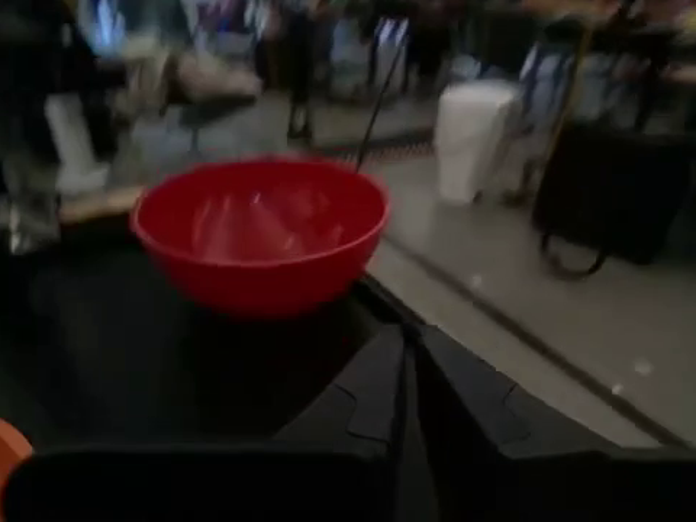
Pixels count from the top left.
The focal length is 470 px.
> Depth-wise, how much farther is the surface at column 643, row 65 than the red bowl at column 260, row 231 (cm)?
164
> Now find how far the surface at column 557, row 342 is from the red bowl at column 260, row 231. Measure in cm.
131
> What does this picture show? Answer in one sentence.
A red bowl sits on a black surface in a dim, cluttered room, with dark gripper fingers in the foreground.
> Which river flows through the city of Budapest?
The Danube
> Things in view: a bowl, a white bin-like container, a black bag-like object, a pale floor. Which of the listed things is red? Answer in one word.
Bowl
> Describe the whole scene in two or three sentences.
A shiny red bowl rests near the edge of a black surface, with a dark gripper reaching in from the bottom. Beyond it is a pale floor with a white bin-like container and a boxy black object. The background is blurry and cluttered, and part of something orange shows at the left edge.
